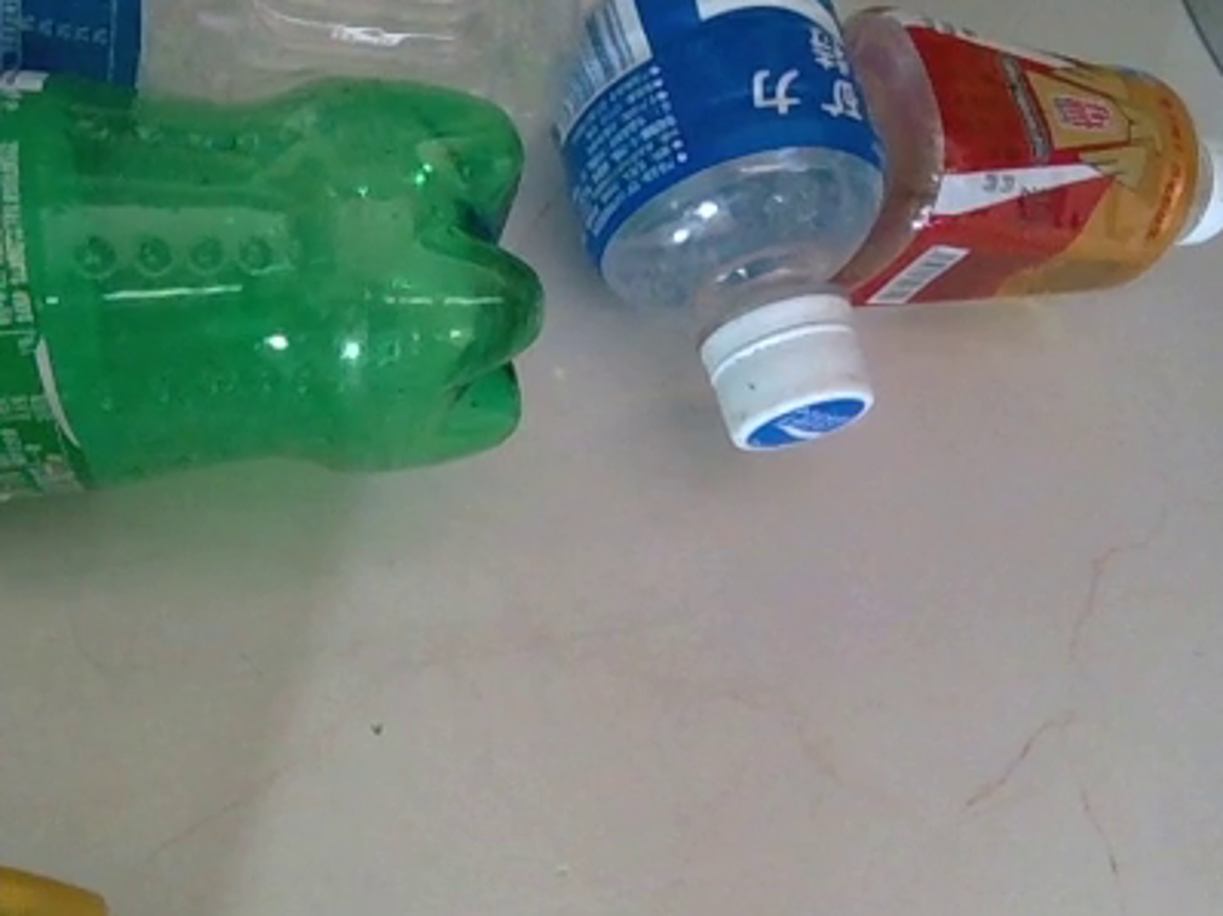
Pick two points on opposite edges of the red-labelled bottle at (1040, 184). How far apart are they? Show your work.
Actual span: about 5.5 cm
Opposite edges: (1037, 293), (1045, 57)
Span in pixels = sqrt((1045 - 1037)^2 + (293 - 57)^2) = 236 px
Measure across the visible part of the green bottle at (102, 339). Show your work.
Actual span: about 5.5 cm
Opposite edges: (102, 87), (102, 485)
Span in pixels = 485 - 87 = 398 px
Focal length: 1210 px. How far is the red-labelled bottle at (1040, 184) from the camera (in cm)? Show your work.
Depth = focal length * actual span / span in pixels = 1210 * 5.5 / 236 = 28.2 cm
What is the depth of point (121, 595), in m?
0.200
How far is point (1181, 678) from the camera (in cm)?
31.2
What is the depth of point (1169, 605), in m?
0.319
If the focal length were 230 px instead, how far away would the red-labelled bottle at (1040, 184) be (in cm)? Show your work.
Depth = focal length * actual span / span in pixels = 230 * 5.5 / 236 = 5.4 cm
